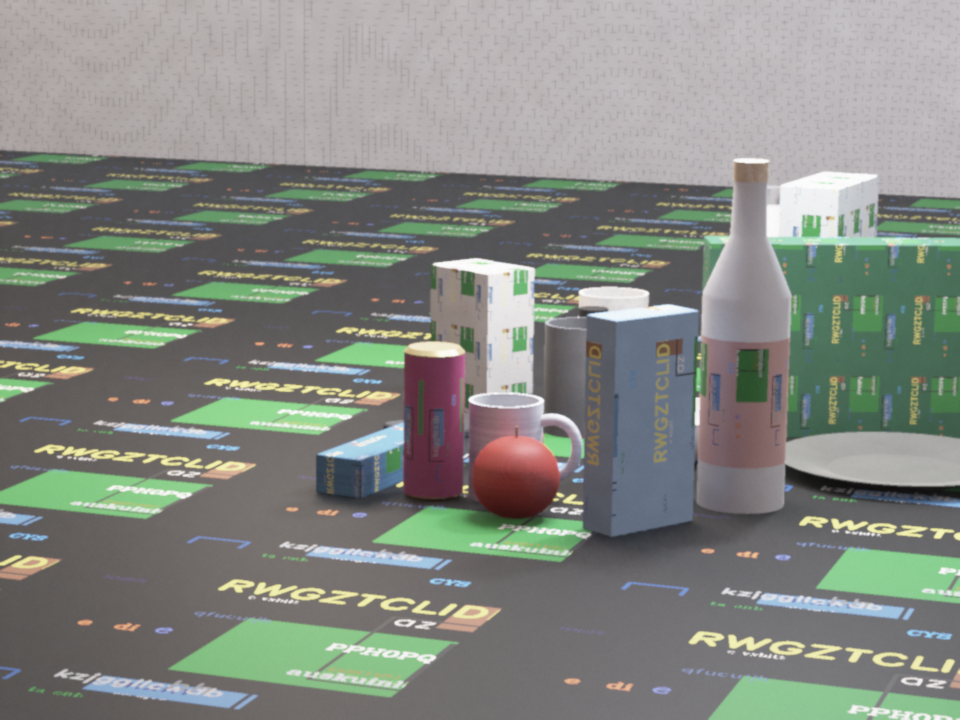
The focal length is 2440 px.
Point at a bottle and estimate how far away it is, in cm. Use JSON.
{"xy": [744, 361], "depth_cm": 207.8}
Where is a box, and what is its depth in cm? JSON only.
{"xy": [486, 322], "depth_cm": 247.4}
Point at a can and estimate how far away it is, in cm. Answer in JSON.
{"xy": [433, 421], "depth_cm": 211.1}
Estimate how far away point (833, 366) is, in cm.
239.7
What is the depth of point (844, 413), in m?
2.406
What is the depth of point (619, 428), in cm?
200.3
